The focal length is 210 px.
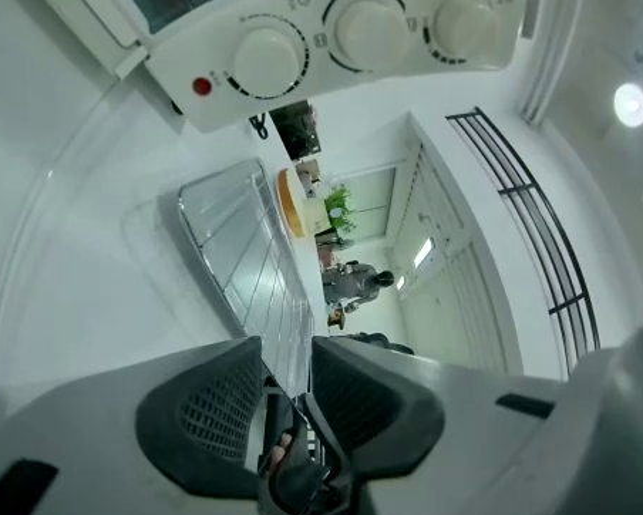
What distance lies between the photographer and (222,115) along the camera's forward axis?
119 millimetres

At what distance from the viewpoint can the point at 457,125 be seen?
275.0cm

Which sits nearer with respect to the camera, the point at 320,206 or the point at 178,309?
the point at 178,309

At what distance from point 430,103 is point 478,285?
2.673 metres

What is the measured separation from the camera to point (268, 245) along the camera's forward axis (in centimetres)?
29.2

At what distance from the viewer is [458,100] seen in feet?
8.492

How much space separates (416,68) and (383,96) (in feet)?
10.769

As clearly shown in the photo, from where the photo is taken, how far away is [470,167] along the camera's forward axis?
2.379 m

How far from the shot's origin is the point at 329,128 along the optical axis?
2.884 m

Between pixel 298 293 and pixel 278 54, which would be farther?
pixel 298 293

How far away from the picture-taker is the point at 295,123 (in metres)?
2.074

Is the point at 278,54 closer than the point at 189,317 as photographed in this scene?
Yes

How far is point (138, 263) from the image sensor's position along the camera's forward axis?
0.091 meters

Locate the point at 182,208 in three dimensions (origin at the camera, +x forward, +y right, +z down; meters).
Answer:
(0.118, -0.089, -0.031)

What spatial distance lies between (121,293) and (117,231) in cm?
3.2

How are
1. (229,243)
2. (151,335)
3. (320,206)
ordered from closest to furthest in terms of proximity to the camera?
(151,335) < (229,243) < (320,206)

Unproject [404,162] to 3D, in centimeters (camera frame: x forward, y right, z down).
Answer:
(374.3, 160.0, -173.1)

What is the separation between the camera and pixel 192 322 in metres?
0.127

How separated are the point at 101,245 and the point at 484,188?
122.99 inches

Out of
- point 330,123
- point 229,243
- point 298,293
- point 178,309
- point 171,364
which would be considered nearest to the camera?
point 171,364

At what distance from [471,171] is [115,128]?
320.2 cm

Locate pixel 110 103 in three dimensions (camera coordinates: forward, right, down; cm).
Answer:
(6.8, -11.8, -8.8)

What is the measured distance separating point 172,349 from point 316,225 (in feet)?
1.968
